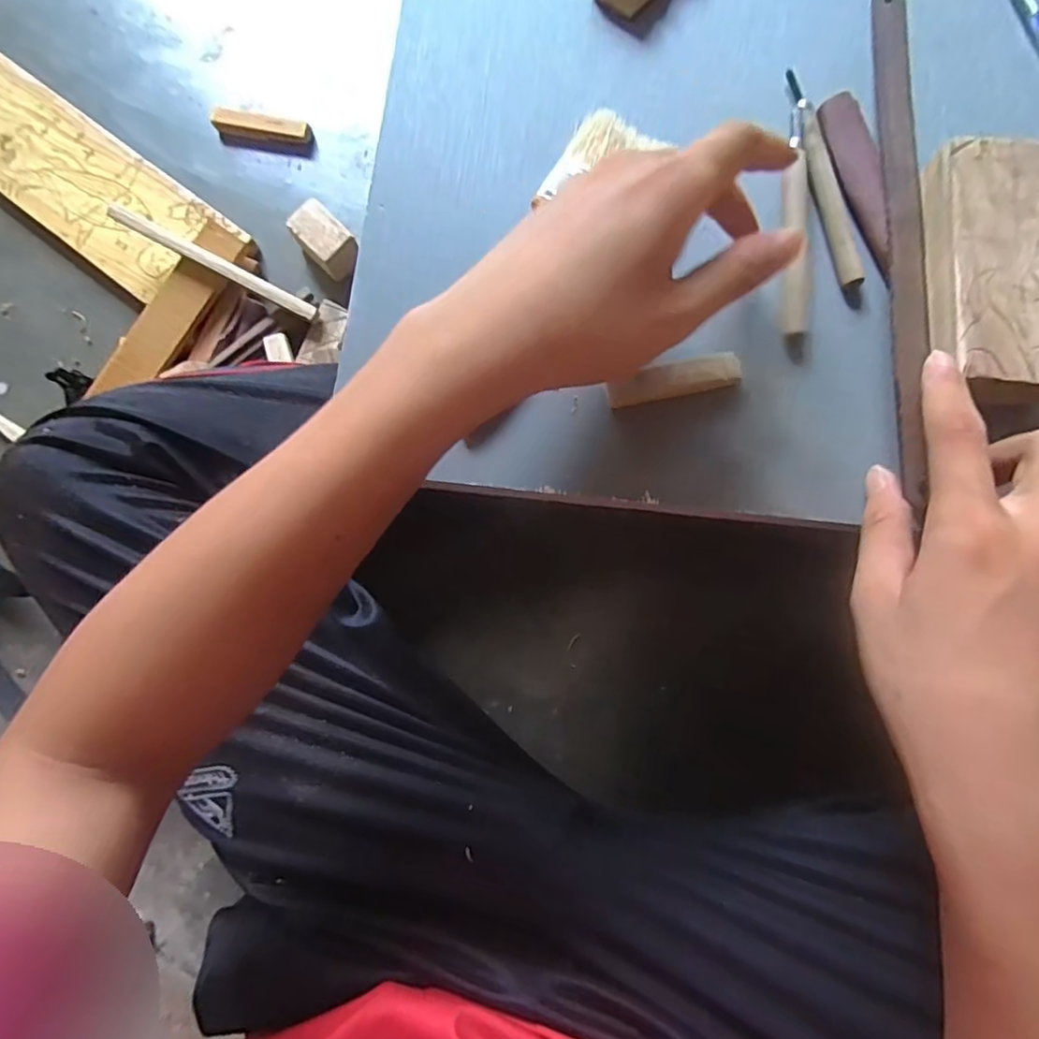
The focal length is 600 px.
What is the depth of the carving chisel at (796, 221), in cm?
31.9
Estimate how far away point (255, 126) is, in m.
0.610
